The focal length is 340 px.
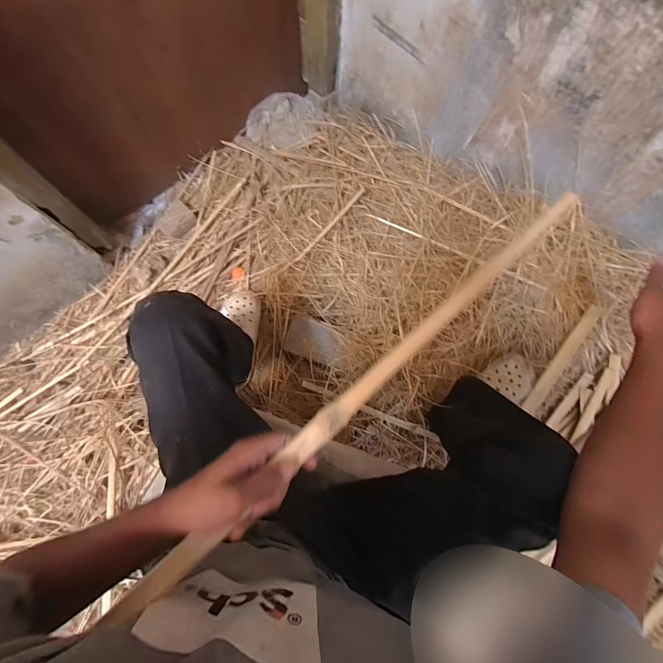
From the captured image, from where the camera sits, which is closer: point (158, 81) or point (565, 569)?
point (565, 569)

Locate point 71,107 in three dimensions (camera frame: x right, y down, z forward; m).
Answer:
(-0.547, -0.472, 0.713)

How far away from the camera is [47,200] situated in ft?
2.479

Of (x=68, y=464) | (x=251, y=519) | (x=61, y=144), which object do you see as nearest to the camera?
(x=251, y=519)

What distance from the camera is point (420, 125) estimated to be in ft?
3.176

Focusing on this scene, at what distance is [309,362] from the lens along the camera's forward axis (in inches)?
33.93

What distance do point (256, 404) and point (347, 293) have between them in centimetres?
37.9

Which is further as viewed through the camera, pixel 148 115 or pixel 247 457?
pixel 148 115

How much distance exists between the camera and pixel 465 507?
430 millimetres

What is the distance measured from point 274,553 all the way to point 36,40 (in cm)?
95.3

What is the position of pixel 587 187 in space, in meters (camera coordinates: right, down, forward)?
(0.561, -0.314, 0.739)

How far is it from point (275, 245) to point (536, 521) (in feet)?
2.842

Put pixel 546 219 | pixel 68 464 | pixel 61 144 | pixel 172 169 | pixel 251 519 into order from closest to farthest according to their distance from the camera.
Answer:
pixel 251 519, pixel 546 219, pixel 61 144, pixel 68 464, pixel 172 169

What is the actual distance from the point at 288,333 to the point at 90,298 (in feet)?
1.912

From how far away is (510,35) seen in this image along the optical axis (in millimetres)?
670

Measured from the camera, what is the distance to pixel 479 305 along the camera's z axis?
0.808 meters

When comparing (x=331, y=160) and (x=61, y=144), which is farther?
(x=331, y=160)

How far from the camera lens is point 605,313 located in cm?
77.9

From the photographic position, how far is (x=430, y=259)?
2.782 feet

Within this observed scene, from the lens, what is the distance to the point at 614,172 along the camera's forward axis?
0.688 meters

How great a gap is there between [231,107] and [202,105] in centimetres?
10.8

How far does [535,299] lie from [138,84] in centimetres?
105.8

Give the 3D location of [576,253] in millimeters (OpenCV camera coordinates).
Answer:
(569, -182, 784)
